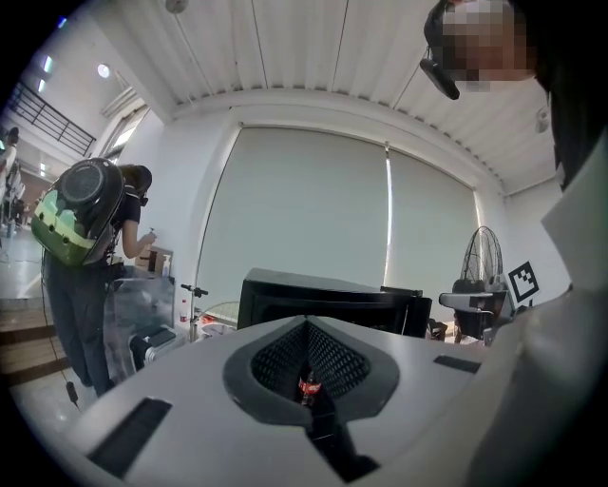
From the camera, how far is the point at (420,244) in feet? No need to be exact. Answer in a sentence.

The depth of the point at (420,244) is 4 ft.

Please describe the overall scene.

This is a wide fisheye view of a bright indoor space with white walls, a ridged pale ceiling and large blinds drawn down at the back. On the left, a person wearing a green and black backpack stands facing away, while another person leans in at the upper right. In the foreground is a smooth grey surface with a black, textured gripper-like part, and a fan stands towards the right.

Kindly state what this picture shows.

The picture shows a fisheye view of a white-walled room with two people nearby, a black gripper-like part on a grey surface in the foreground, and drawn blinds behind.

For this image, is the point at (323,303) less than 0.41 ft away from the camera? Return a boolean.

False

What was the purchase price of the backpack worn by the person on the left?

The photo cannot show its price.

